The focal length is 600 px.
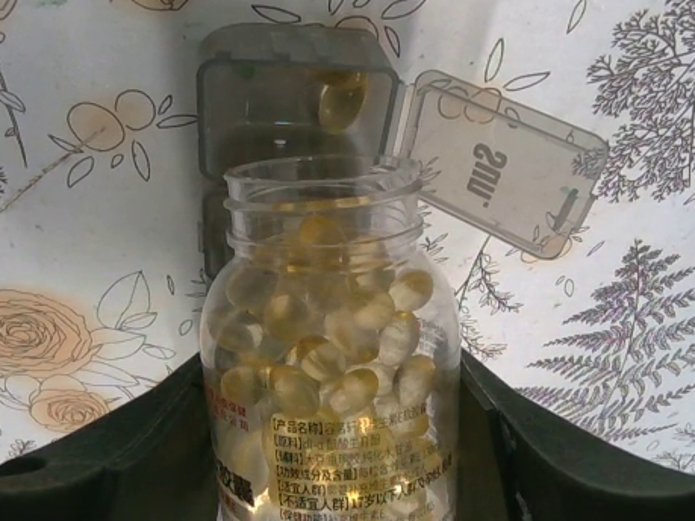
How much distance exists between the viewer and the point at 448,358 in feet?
0.357

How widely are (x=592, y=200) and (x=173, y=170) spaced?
11.7 centimetres

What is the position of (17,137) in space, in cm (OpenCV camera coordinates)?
(-7.4, -2.8, 13.2)

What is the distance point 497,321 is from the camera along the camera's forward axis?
0.680 feet

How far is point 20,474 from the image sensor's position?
2.64 inches

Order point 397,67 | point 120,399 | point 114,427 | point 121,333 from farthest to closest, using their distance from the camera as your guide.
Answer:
point 120,399
point 121,333
point 397,67
point 114,427

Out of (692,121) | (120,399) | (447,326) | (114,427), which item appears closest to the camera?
(114,427)

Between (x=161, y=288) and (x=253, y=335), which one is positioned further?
(x=161, y=288)

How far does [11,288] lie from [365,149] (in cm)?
10.8

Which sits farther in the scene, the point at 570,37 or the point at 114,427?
the point at 570,37

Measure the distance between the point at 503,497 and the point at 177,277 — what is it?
4.45 inches

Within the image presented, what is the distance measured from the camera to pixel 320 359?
3.80 inches

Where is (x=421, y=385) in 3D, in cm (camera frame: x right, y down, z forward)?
(1.3, 2.1, 10.2)

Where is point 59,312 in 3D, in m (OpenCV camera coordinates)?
(-0.084, 0.015, 0.171)

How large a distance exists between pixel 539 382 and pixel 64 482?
0.208 m

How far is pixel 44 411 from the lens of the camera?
0.658 feet

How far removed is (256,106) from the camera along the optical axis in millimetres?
124

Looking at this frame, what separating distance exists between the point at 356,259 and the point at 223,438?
40mm

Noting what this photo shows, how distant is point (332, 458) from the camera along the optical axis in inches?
3.85

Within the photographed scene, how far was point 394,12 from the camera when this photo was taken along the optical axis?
0.128m

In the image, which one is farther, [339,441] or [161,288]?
[161,288]

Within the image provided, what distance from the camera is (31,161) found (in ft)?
0.450
